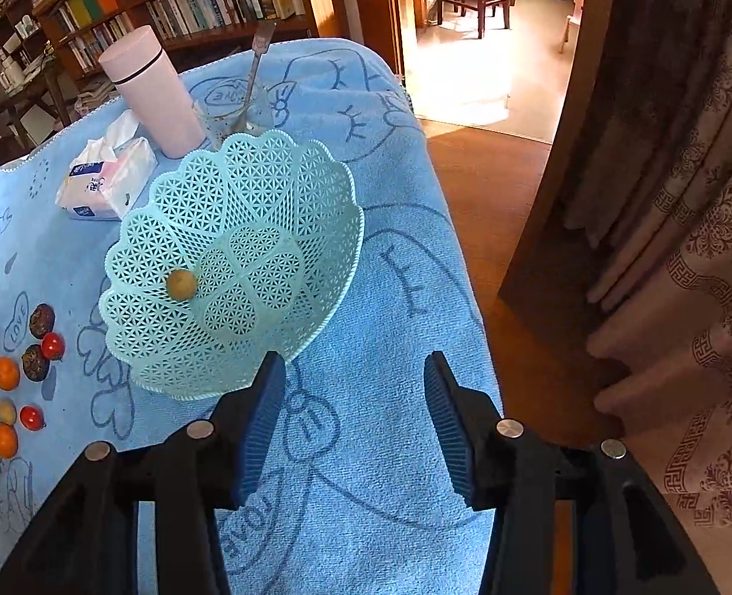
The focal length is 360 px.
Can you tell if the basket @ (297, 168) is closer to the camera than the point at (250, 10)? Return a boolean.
True
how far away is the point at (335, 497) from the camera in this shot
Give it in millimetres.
Close to 197 mm.
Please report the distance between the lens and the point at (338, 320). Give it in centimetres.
Roughly 23.8 cm.
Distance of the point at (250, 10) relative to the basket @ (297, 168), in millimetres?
roughly 1138 mm
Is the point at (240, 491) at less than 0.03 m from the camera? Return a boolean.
False
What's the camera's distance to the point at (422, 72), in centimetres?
About 165.6 cm from the camera.
